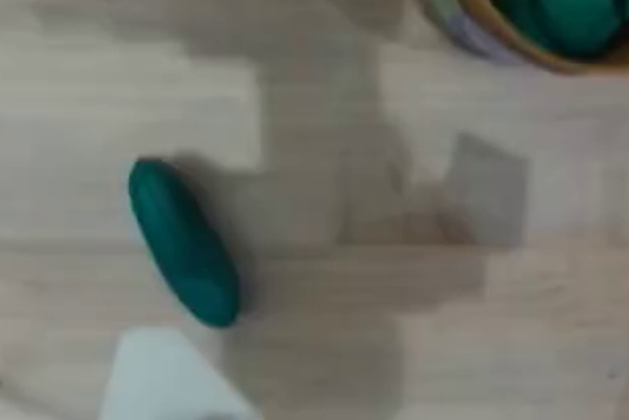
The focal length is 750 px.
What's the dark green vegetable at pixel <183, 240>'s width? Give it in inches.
Roughly 1.3 in.

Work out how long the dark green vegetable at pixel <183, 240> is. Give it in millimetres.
Roughly 89 mm.

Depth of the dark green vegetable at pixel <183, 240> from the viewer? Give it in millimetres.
Roughly 359 mm.

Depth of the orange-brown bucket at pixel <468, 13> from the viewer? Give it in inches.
Roughly 12.8 in.

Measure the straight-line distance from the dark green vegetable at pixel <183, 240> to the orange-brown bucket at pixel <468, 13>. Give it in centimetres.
Roughly 16.6 cm.

